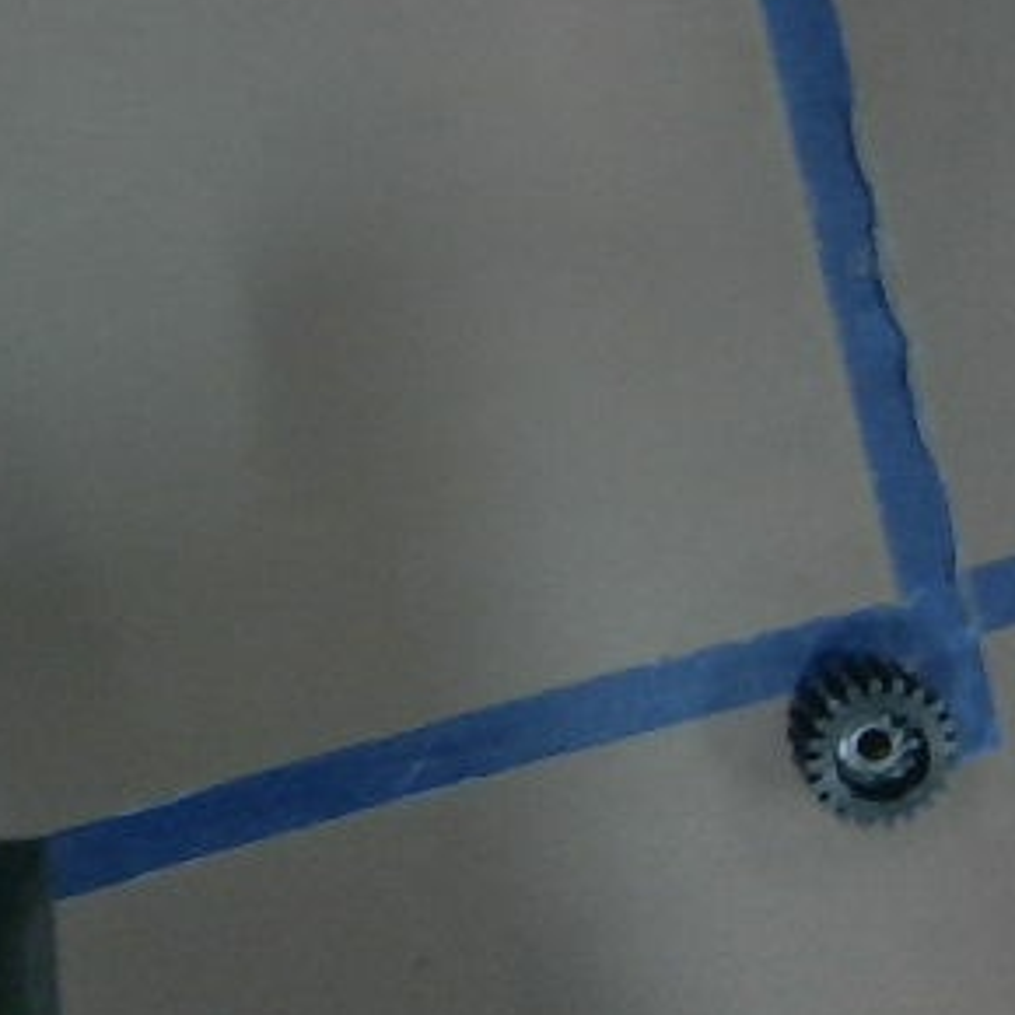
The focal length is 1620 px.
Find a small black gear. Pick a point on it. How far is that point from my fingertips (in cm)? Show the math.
Where the fingertips would meet: at (537, 868), depth ≈ 16.0 cm
Small black gear: at (873, 726), depth ≈ 22.8 cm
Forward = object depth − fingertip depth = 22.8 − 16.0 = 6.8 cm
Right of the fingertips ≈ 5.2 cm
Down from the fingertips ≈ 0.4 cm
Straight-line distance = √(forward² + right² + down²) = √(6.8² + 5.2² + 0.4²) = 8.6 cm
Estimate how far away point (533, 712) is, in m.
0.234
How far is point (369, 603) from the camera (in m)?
0.231
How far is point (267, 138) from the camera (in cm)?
22.3
